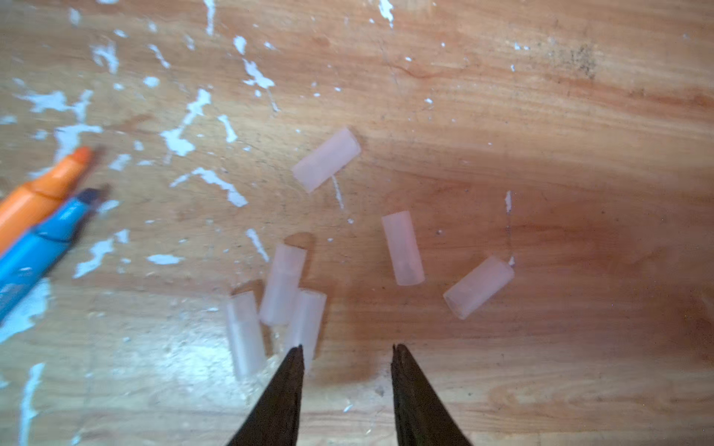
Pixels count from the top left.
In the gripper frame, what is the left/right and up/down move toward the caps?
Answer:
Lining up the fingers on the caps means moving them 3.0 cm right and 1.4 cm up.
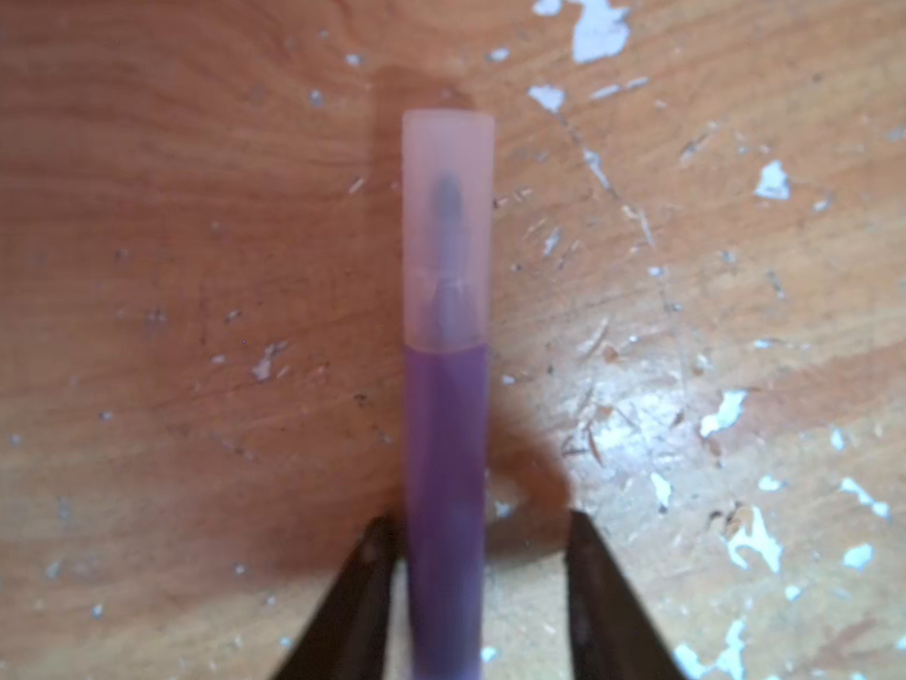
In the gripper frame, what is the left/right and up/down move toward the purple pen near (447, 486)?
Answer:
Lining up the fingers on the purple pen near (447, 486) means moving them 0.4 cm left and 1.9 cm up.
